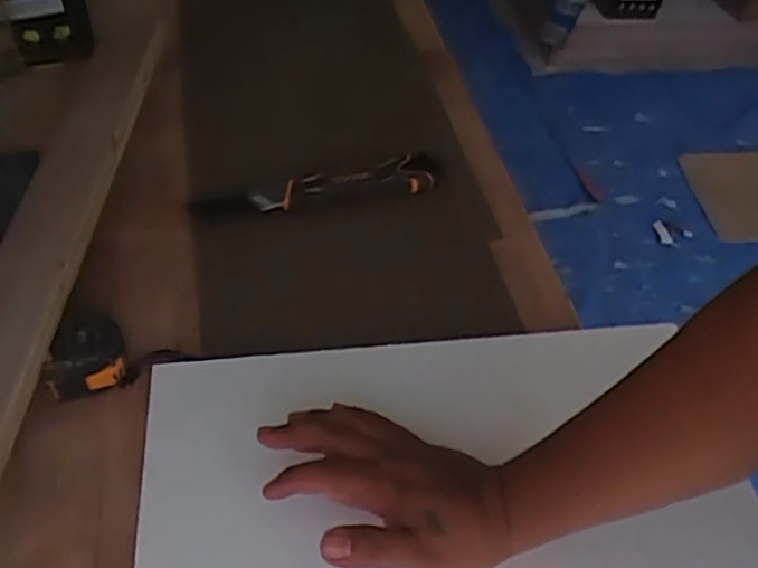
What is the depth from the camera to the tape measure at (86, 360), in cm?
55.5
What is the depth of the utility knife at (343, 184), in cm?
69.4
